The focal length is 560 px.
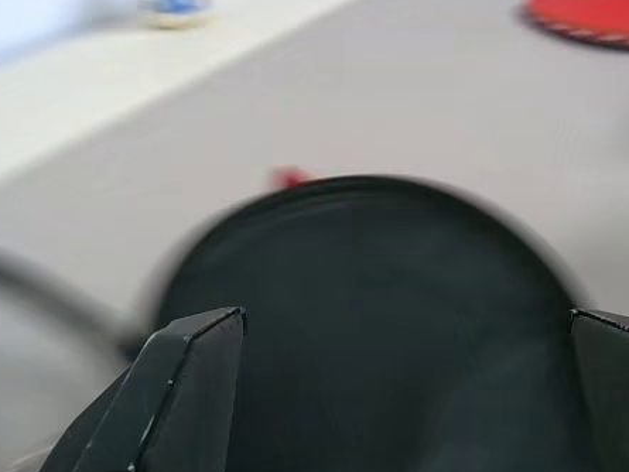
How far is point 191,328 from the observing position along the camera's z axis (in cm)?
8.3

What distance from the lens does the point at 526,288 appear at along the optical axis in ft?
0.77

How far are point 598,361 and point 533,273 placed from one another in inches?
6.35

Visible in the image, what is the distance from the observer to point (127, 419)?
0.212 ft

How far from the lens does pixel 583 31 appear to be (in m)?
0.49

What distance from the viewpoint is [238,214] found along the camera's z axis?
0.937 ft

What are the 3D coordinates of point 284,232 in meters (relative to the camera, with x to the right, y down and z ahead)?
(-0.014, -0.001, 0.273)

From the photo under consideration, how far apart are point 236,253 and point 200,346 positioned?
0.611ft

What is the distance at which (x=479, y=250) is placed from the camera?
0.25 metres

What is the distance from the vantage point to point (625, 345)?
78mm

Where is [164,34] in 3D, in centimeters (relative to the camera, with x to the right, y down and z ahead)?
(-15.9, -21.5, 63.3)

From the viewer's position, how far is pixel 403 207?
10.99 inches

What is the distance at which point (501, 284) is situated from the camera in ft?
0.78

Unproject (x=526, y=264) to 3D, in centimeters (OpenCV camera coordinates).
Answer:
(9.5, 1.3, 24.5)

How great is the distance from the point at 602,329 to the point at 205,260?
199 mm
